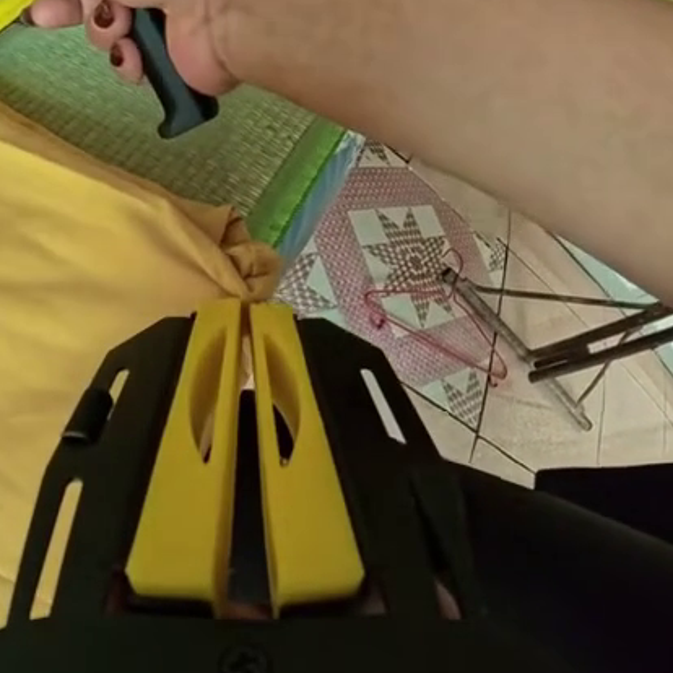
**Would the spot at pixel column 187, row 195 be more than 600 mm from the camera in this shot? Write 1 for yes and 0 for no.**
0

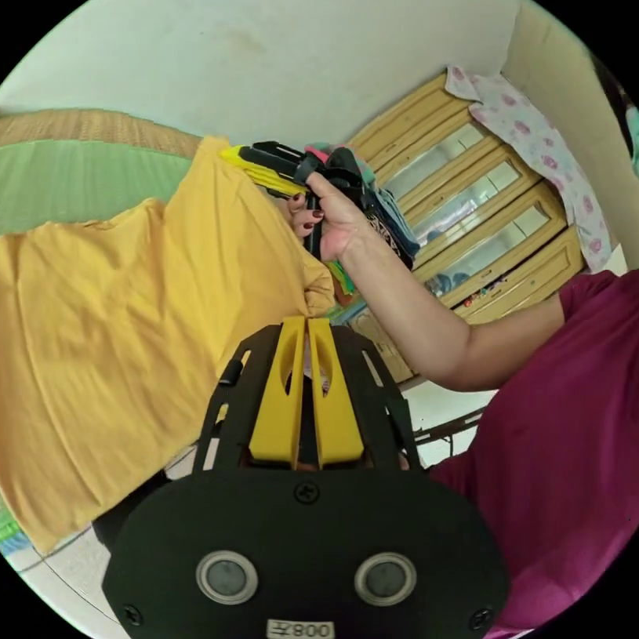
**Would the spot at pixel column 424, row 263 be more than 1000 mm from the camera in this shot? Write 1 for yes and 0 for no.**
1

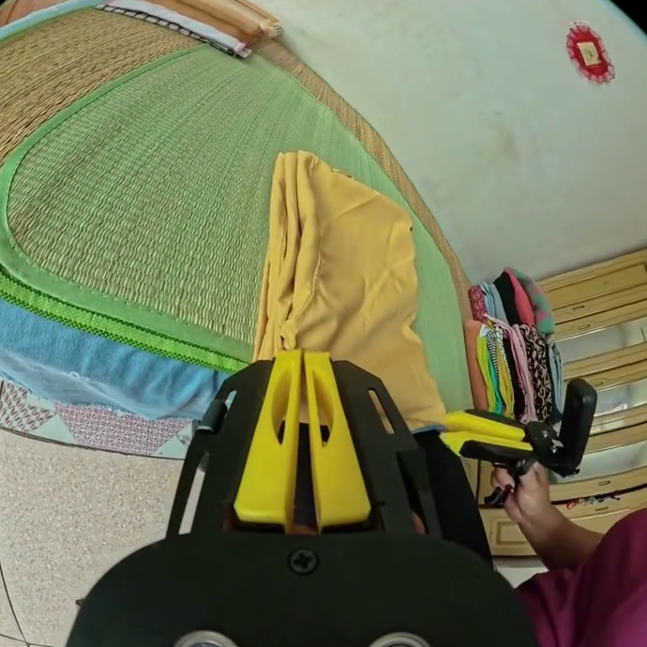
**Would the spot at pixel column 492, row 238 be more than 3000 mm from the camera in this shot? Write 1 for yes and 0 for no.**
0

